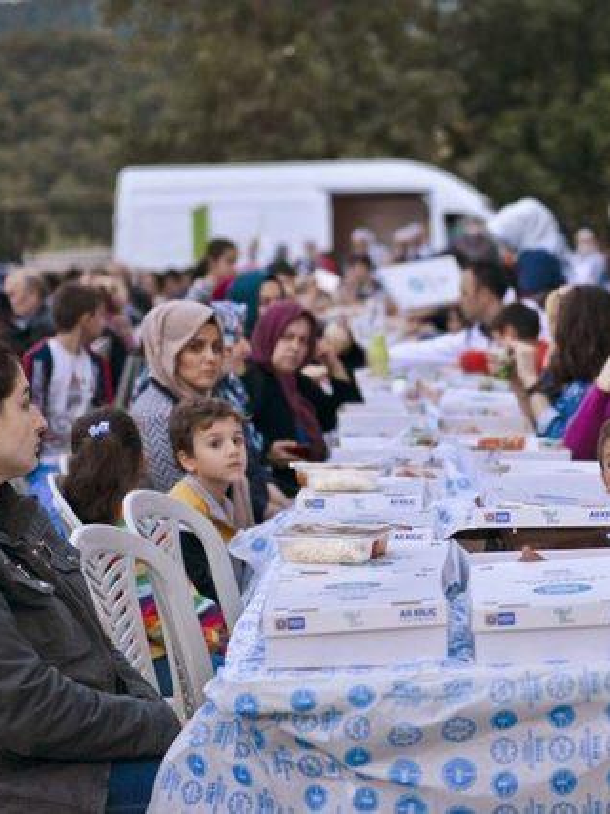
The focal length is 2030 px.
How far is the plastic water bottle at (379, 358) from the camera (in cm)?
1105.5
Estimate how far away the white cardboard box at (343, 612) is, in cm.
366.0
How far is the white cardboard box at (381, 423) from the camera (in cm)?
800.8
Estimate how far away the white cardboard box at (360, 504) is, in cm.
516.0
